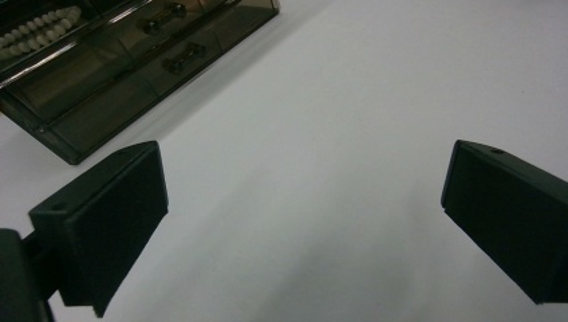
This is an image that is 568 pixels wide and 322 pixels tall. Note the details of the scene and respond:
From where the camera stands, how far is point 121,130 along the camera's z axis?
0.229 metres

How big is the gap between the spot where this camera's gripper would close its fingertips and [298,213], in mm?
37

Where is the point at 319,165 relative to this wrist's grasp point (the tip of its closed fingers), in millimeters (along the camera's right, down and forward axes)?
(9, 0, 45)

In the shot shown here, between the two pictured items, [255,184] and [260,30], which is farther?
[260,30]

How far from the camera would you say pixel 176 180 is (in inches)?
7.00

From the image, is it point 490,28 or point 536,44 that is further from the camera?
point 490,28

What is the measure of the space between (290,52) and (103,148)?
0.542ft

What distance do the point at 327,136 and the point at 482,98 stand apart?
3.39 inches

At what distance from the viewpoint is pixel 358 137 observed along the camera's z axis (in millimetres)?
163

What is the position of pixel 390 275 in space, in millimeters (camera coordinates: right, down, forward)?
(41, 44, 112)

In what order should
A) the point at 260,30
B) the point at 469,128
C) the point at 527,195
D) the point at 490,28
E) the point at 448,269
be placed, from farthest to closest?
1. the point at 260,30
2. the point at 490,28
3. the point at 469,128
4. the point at 448,269
5. the point at 527,195

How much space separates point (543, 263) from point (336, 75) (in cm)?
16.6

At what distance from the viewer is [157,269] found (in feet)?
0.461

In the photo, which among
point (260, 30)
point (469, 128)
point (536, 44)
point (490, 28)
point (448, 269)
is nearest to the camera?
point (448, 269)

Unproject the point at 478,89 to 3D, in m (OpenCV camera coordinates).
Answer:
(0.110, -0.041, 0.163)

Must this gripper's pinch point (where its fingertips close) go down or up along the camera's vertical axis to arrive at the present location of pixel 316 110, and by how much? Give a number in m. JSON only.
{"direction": "up", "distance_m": 0.034}

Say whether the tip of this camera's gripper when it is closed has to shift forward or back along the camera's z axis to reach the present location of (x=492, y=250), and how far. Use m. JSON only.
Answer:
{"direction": "back", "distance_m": 0.037}

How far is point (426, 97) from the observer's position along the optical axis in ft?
0.553

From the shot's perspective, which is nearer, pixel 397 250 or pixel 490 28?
pixel 397 250

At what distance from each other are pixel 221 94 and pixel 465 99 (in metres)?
0.165

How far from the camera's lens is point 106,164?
77 millimetres

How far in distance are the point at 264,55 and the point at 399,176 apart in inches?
6.50

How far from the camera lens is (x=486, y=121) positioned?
147mm

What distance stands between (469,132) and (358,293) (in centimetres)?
9.8

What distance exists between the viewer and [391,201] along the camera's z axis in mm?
132

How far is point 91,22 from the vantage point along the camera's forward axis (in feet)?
0.618

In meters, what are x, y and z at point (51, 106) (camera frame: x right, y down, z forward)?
(-0.153, -0.036, 0.190)
